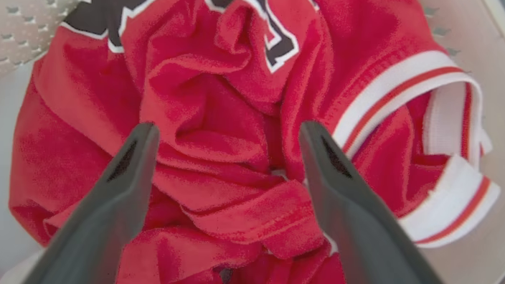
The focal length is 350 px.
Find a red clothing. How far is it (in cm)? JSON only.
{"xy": [226, 41], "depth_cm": 13.4}
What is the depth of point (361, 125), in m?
0.145
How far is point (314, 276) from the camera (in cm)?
15.9
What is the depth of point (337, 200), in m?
0.078
